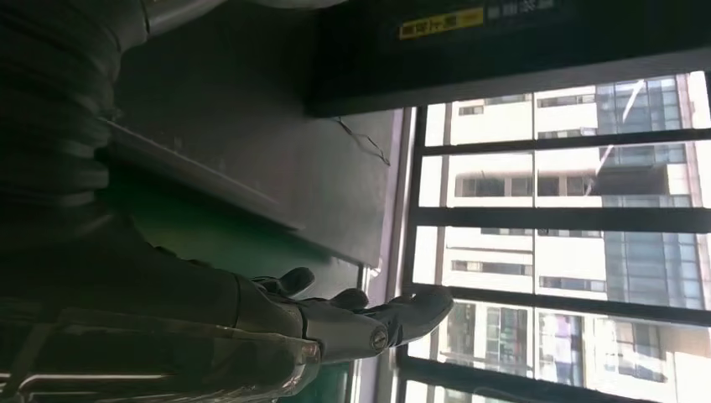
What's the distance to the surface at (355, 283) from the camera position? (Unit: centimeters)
77.3 cm
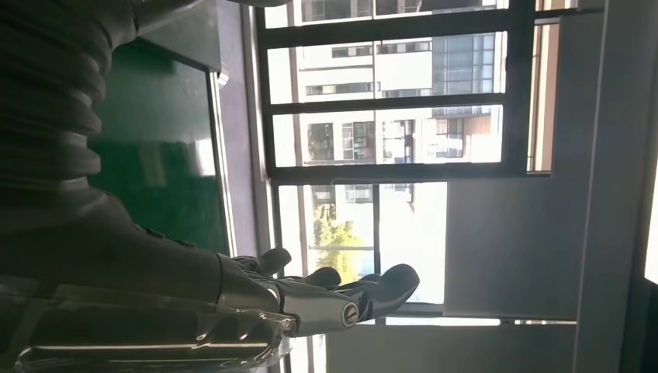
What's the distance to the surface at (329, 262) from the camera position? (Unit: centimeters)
324.0 cm
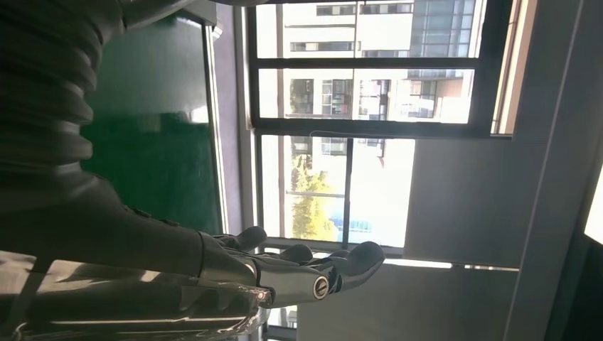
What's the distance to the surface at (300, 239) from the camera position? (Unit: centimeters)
340.5 cm
